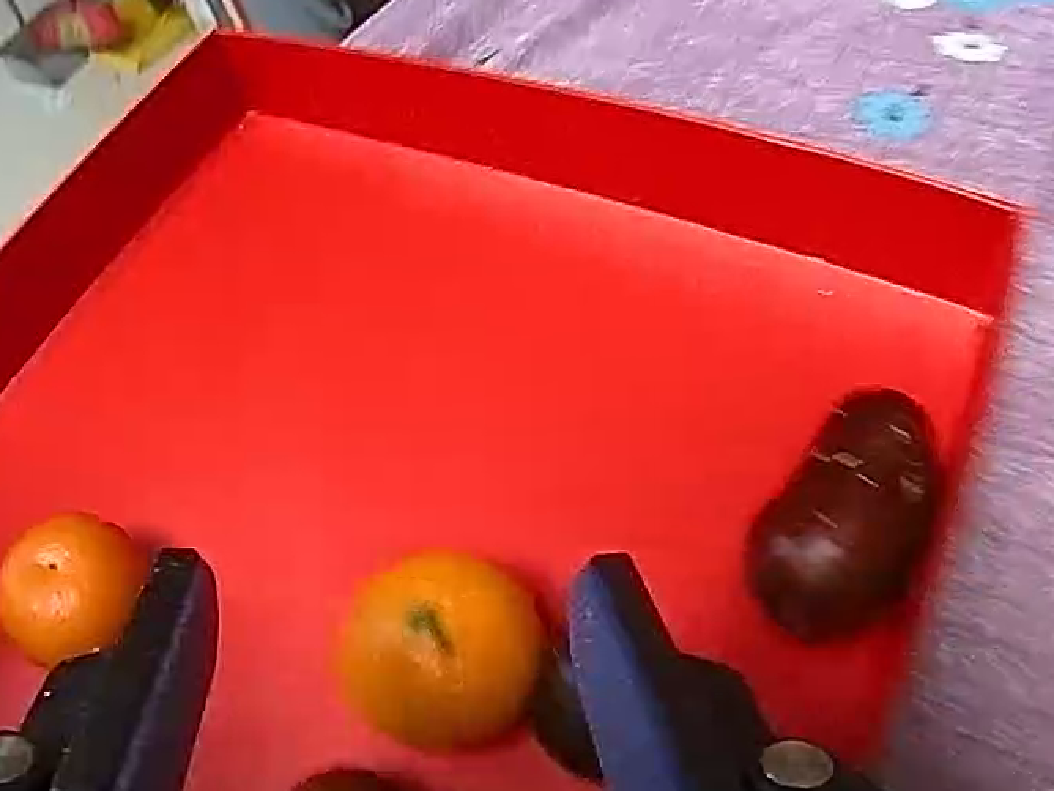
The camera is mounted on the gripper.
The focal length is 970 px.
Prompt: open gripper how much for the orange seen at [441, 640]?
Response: 0.034 m

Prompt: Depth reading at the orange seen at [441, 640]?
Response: 0.154 m

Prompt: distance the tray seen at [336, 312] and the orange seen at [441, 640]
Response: 0.109 m

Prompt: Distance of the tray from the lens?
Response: 0.245 m

